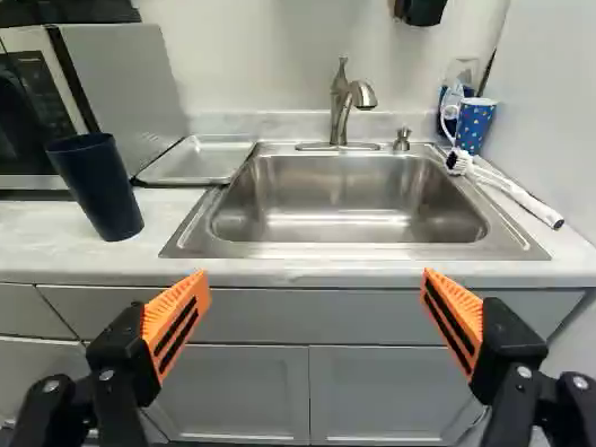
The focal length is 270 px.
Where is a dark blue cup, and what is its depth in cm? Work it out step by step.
Location: (97, 187)
Edge pixels: (76, 135), (115, 240)
Size in pixels = √((115 − 76)² + (240 − 135)²) = 112 px
Actual size ≈ 18.1 cm
Depth = focal length × actual size / size in pixels = 270 × 18.1 / 112 = 43.6 cm
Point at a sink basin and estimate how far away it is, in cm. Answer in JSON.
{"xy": [350, 204], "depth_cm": 85.6}
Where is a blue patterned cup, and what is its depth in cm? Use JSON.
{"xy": [475, 125], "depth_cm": 71.5}
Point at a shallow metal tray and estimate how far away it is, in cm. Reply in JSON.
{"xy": [195, 161], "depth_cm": 74.6}
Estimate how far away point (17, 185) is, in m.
0.549
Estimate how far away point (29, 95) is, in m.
0.455
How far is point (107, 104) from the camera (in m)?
0.521
